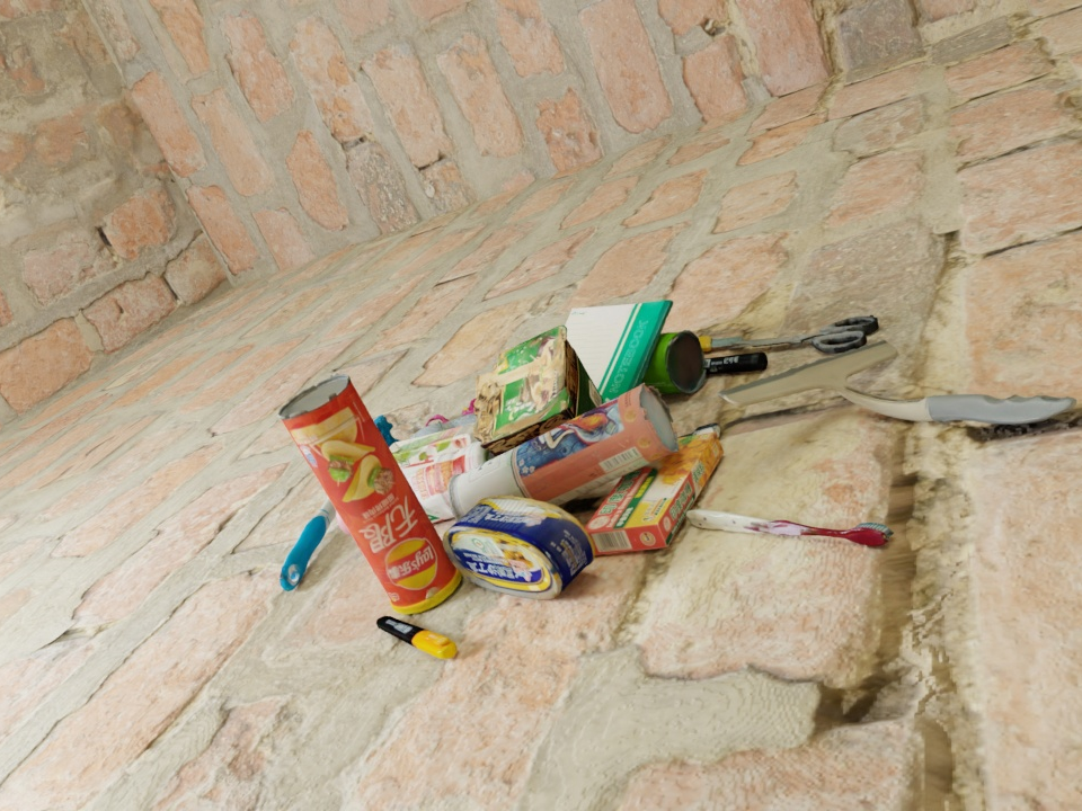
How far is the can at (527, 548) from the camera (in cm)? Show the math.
Edges: (448, 530), (591, 562)
Physical span parallel to the image plane ≈ 12.5 cm
Span in pixels = sqrt((591 - 448)^2 + (562 - 530)^2) = 147 px
Focal length ≈ 1030 px
Distance from the camera = focal length * physical span / span in pixels = 1030 * 12.5 / 147 = 87.6 cm
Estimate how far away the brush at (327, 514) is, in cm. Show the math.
Edges: (389, 422), (281, 587)
Physical span parallel to the image plane ≈ 22.9 cm
Span in pixels = sqrt((389 - 281)^2 + (587 - 422)^2) = 197 px
Distance from the camera = focal length * physical span / span in pixels = 1030 * 22.9 / 197 = 119.7 cm
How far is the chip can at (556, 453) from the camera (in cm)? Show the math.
Edges: (454, 515), (668, 409)
Physical span parallel to the image plane ≈ 22.0 cm
Span in pixels = sqrt((668 - 454)^2 + (515 - 409)^2) = 239 px
Distance from the camera = focal length * physical span / span in pixels = 1030 * 22.0 / 239 = 94.8 cm
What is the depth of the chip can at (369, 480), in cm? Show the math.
Edges: (309, 387), (433, 607)
Physical span parallel to the image plane ≈ 22.4 cm
Span in pixels = sqrt((433 - 309)^2 + (607 - 387)^2) = 253 px
Distance from the camera = focal length * physical span / span in pixels = 1030 * 22.4 / 253 = 91.2 cm
